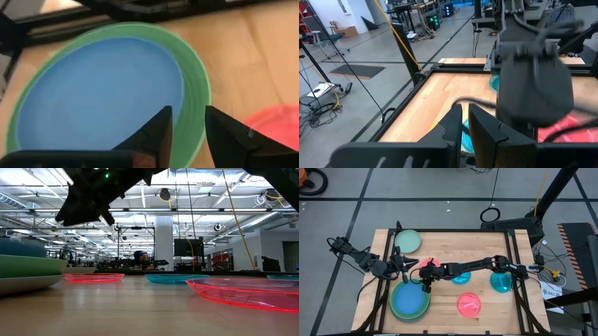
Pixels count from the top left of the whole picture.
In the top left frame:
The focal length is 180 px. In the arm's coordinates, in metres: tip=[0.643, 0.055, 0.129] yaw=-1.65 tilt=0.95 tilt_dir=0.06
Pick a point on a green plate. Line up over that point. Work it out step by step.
Green plate: pixel (194, 91)
Where the gripper would land: (197, 147)
Gap right in the image ~ 0.002 m
Gap up in the image ~ 0.061 m
Image right, in the arm's axes = (cos(yaw), sin(yaw)) = (cos(-1.65), sin(-1.65)) = (-0.079, -0.997)
Image up, in the arm's axes = (-sin(yaw), cos(yaw)) = (0.997, -0.079)
Move = gap right * image right + gap up * image up = 0.002 * (-0.079, -0.997) + 0.061 * (0.997, -0.079) = (0.061, -0.007) m
Target = tip + move = (0.643, 0.055) + (0.061, -0.007) = (0.704, 0.048) m
Distance to move = sqrt(0.061**2 + (-0.007)**2) = 0.061 m
Lined up before moving (within 0.02 m)? 0.061 >= 0.02, so no
